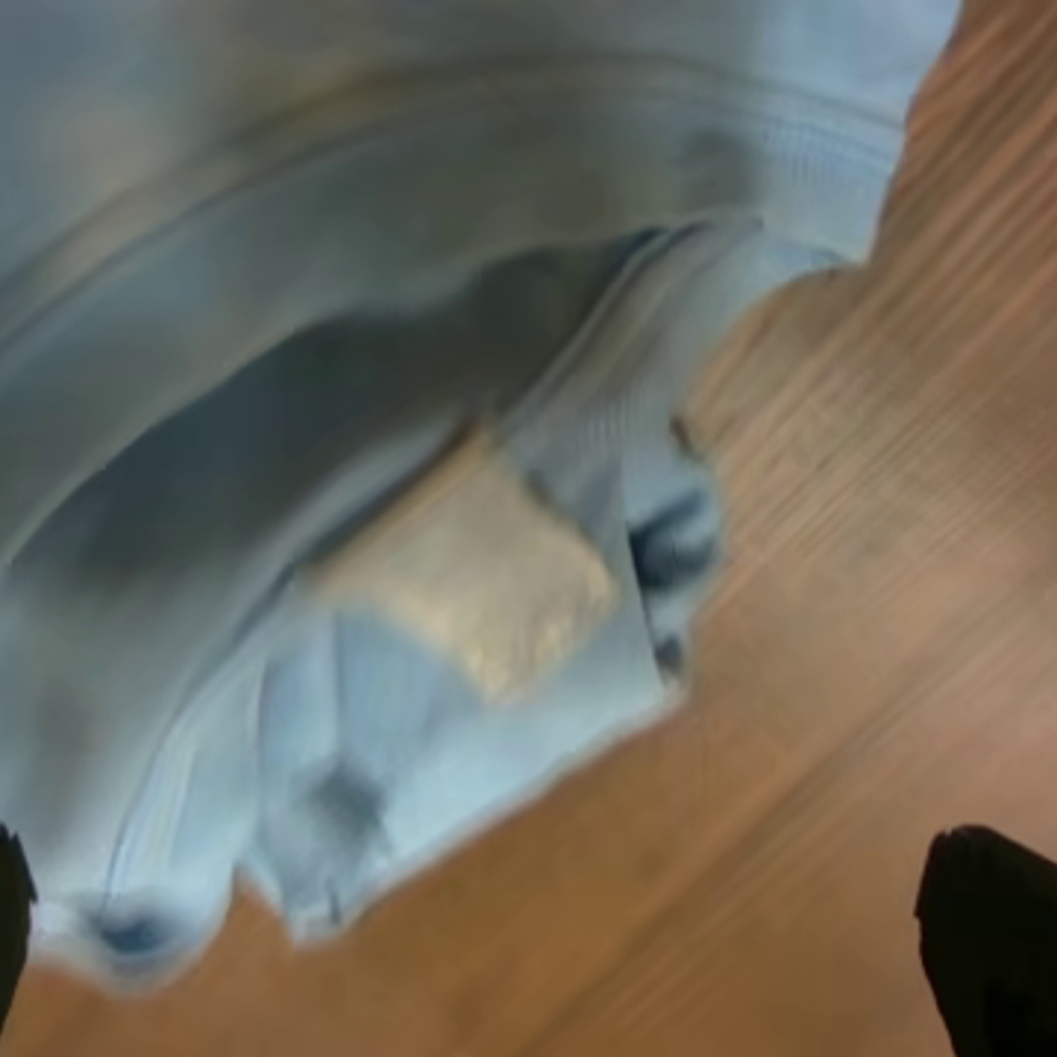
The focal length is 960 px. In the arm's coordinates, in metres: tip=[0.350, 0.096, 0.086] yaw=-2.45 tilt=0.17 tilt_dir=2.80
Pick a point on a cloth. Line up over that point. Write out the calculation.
Cloth: at (54, 289)
Going straight down, the gripper lands at: (431, 444)
Gap right in the picture: about -0.059 m
Gap up in the picture: about 0.031 m
Picture right, in the arm's axes = (cos(yaw), sin(yaw)) = (cos(-2.45), sin(-2.45)) = (-0.770, -0.638)
Picture up, in the arm's axes = (-sin(yaw), cos(yaw)) = (0.638, -0.770)
Move = gap right * picture right + gap up * picture up = -0.059 * (-0.770, -0.638) + 0.031 * (0.638, -0.770) = (0.065, 0.014) m
Target = tip + move = (0.350, 0.096) + (0.065, 0.014) = (0.415, 0.110) m
Distance to move = sqrt(0.065^2 + 0.014^2) = 0.066 m
Lined up before moving (within 0.02 m)? 0.066 >= 0.02, so no
